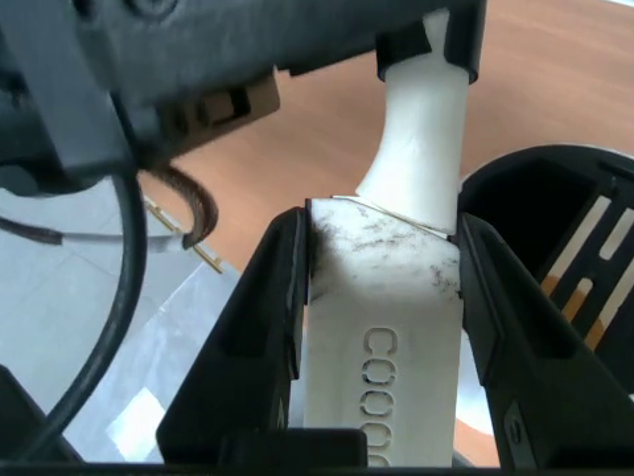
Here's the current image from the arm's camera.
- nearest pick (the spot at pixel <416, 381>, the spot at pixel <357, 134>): The spot at pixel <416, 381>
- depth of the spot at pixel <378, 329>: 117 mm
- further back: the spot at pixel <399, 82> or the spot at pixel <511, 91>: The spot at pixel <511, 91>
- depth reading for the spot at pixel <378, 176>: 117 mm
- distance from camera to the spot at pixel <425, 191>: 113 mm
